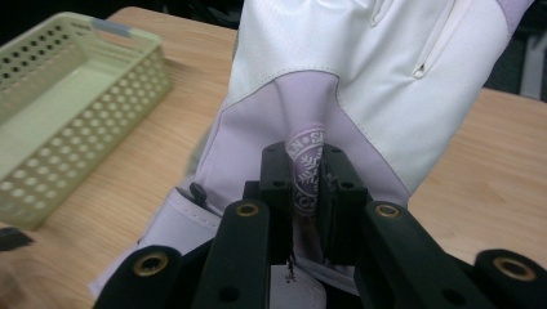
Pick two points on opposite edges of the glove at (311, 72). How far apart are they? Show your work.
Real span ≈ 10.0 cm
Endpoints: (240, 31), (442, 150)
Span in the image = √((442 − 240)² + (150 − 31)²) = 234 px
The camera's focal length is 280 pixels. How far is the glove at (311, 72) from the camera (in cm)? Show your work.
Distance = focal length × real span / span in the image = 280 × 10.0 / 234 = 12.0 cm
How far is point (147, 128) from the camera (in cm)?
40.2
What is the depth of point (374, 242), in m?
0.06
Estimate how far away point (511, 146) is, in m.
0.35
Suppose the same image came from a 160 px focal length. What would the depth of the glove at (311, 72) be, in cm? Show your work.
Distance = focal length × real span / span in the image = 160 × 10.0 / 234 = 6.8 cm
